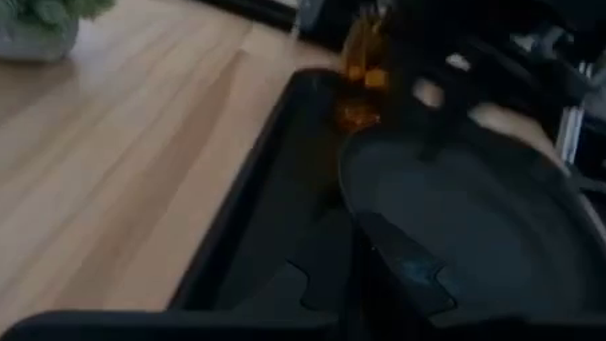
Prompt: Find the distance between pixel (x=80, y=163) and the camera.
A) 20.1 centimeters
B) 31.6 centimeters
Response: B

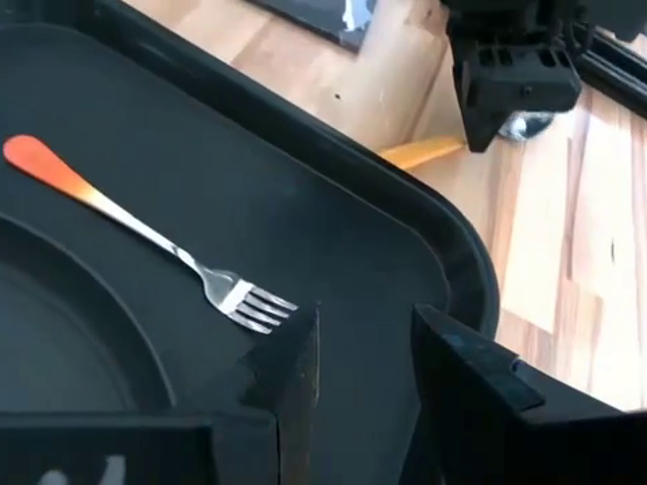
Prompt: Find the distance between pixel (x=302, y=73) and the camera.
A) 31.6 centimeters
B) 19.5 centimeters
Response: A

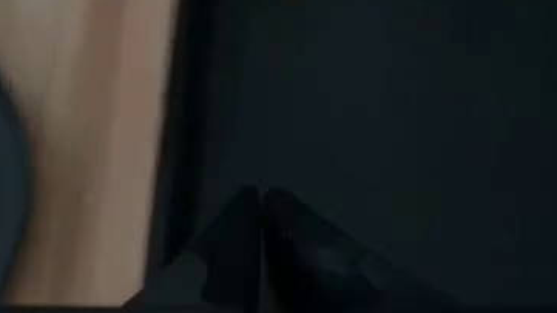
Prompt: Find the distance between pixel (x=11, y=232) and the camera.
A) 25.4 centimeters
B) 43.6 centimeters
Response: A

